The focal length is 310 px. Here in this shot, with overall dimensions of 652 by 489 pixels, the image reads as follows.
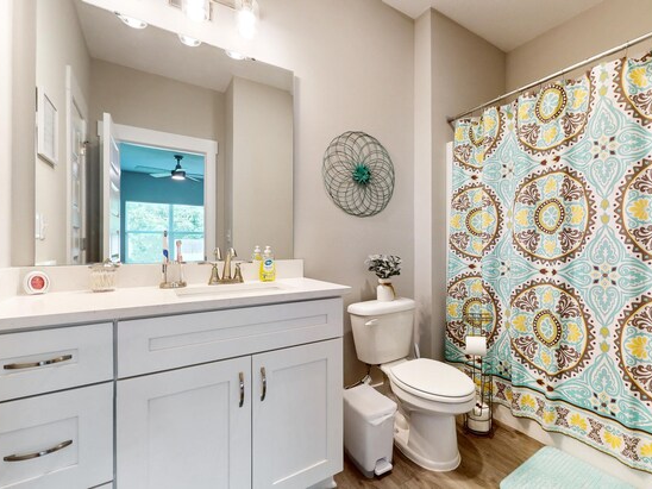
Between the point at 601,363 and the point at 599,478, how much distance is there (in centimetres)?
52

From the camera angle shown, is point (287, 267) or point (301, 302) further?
point (287, 267)

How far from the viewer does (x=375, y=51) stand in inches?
80.7

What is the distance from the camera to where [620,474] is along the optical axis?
1417 millimetres

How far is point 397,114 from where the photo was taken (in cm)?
216

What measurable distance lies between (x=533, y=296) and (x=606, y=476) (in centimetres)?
85

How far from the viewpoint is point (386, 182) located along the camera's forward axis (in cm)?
209

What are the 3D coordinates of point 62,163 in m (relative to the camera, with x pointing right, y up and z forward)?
(-1.06, 0.32, 1.23)

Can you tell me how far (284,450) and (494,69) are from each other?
2965 mm

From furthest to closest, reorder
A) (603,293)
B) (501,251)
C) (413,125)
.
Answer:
(413,125)
(501,251)
(603,293)

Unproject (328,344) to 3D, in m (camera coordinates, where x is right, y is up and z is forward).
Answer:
(0.01, -0.43, 1.33)

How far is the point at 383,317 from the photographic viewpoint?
175cm

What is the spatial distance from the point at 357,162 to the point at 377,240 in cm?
53

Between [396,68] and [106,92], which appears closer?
[106,92]

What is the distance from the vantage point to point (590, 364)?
1.49 meters

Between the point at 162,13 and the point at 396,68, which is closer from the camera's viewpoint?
the point at 162,13

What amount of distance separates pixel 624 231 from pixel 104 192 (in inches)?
89.9

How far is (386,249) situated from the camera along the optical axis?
82.9 inches

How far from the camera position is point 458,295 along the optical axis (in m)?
2.05

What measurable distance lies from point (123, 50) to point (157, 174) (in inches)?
21.0

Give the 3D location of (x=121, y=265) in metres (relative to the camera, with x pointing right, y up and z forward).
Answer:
(-0.88, -0.09, 1.32)

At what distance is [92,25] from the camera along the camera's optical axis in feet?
4.21

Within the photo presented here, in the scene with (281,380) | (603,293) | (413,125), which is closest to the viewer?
(281,380)
